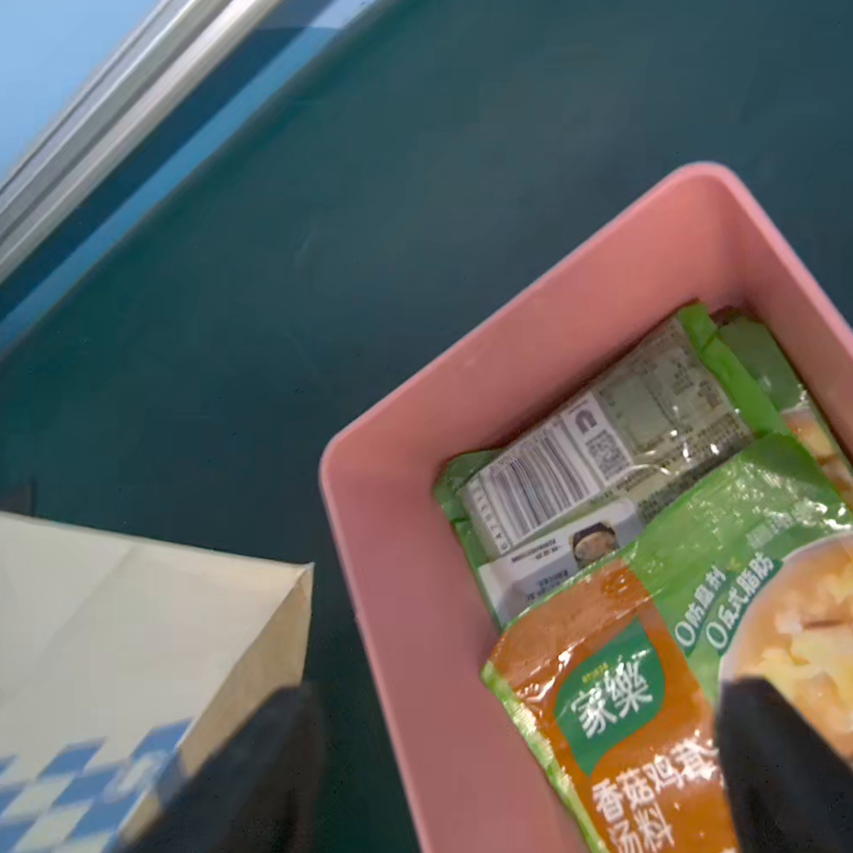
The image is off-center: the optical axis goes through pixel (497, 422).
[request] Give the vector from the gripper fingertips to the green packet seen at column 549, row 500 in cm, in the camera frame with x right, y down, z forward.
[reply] (1.2, -1.9, 12.3)
